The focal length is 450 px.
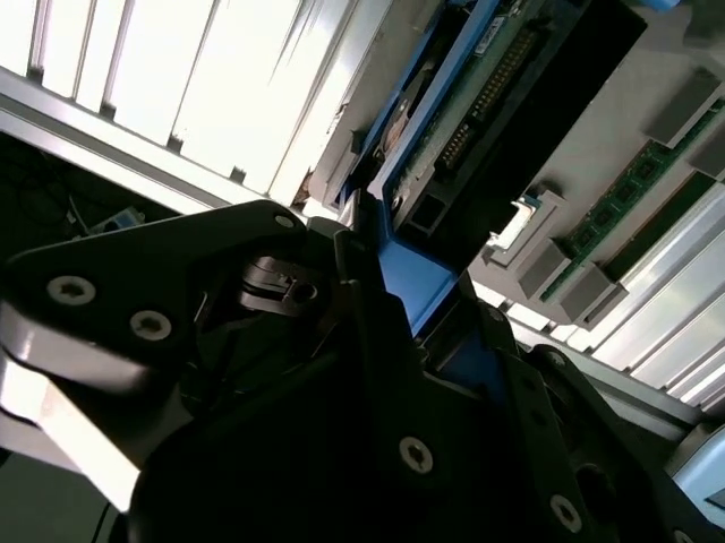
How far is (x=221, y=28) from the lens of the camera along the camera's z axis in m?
0.231

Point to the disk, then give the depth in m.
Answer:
(487, 103), 0.101 m

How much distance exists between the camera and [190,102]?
0.250 meters

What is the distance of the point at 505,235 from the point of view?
0.265m

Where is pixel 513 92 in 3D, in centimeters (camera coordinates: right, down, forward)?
(3.3, -3.8, 9.7)

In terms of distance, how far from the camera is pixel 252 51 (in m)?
0.236

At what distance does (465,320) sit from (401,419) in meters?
0.058

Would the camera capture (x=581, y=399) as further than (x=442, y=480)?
Yes

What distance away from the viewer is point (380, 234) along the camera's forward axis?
129 millimetres

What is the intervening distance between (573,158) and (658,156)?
1.63 inches

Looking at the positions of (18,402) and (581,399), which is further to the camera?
(581,399)

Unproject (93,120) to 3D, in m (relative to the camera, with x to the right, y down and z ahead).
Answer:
(-0.154, -0.086, 0.255)

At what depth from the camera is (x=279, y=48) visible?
0.772 ft

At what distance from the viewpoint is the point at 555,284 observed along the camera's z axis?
0.883ft

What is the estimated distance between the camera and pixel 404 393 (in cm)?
7.5

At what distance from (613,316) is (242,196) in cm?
26.9

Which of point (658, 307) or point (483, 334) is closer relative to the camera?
point (483, 334)

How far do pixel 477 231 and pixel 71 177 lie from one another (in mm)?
1296
